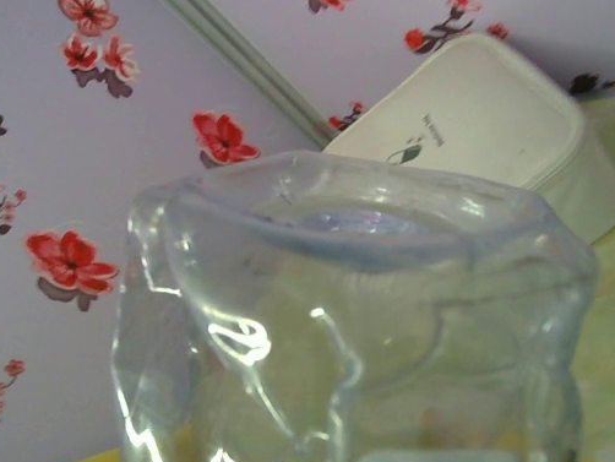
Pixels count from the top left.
Input: Depth reading at the surface at 303,140?
[a] 79.1 centimeters
[b] 8.9 centimeters
[c] 18.4 centimeters
[d] 38.2 centimeters
Output: a
Input: Depth reading at the surface at 398,158?
[a] 44.7 centimeters
[b] 20.8 centimeters
Output: a
Input: Depth reading at the surface at 581,386?
[a] 7.1 centimeters
[b] 64.0 centimeters
[c] 30.7 centimeters
[d] 14.8 centimeters
Output: c
Input: Depth reading at the surface at 41,202?
[a] 58.7 centimeters
[b] 19.0 centimeters
[c] 10.8 centimeters
[d] 33.4 centimeters
Output: a
